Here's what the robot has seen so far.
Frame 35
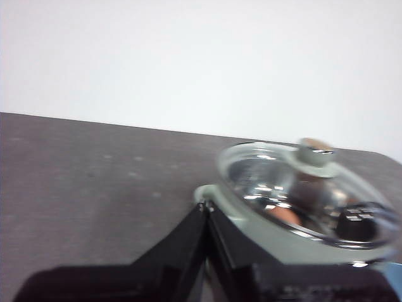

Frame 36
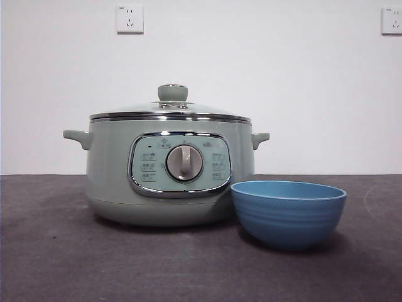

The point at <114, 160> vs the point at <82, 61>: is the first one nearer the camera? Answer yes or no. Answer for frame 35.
Yes
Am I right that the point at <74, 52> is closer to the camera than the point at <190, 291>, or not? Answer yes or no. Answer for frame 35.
No
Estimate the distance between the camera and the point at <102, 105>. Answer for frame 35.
30.3 inches
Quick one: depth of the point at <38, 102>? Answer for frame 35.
28.6 inches
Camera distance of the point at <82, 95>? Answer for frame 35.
29.3 inches
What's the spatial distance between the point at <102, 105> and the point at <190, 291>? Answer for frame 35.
29.3 inches
